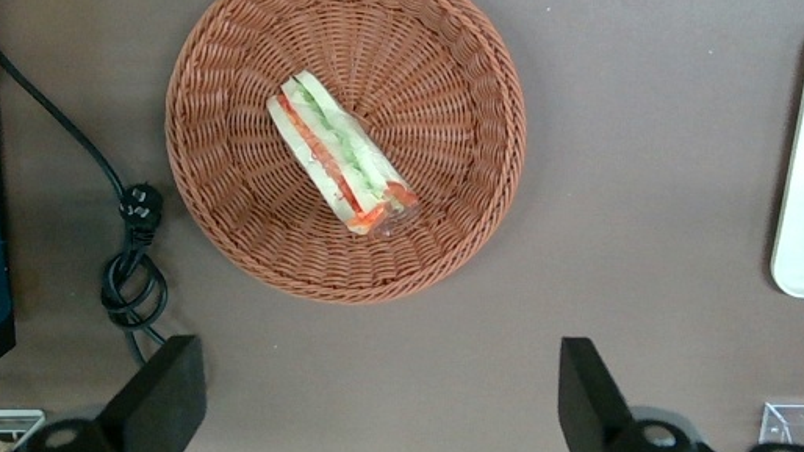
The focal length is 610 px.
Operator: How far does the hand need to go straight ahead to be even with the sandwich?
(A) 14.8 cm (B) 60.9 cm (C) 30.1 cm (D) 123.5 cm
Robot: C
Operator: How far does the hand need to go straight ahead to be even with the round reddish-brown wicker basket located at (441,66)?
(A) 72.2 cm (B) 138.0 cm (C) 37.8 cm (D) 263.7 cm
Robot: C
Operator: What lateral and vertical jog brings the TCP onto the line toward the sandwich?
(A) 5.6 cm right, then 0.1 cm up (B) 5.6 cm left, then 0.1 cm up
Robot: B
Operator: L/R offset to the round reddish-brown wicker basket from the tips?
(A) 2.3 cm left (B) 2.3 cm right
Robot: B
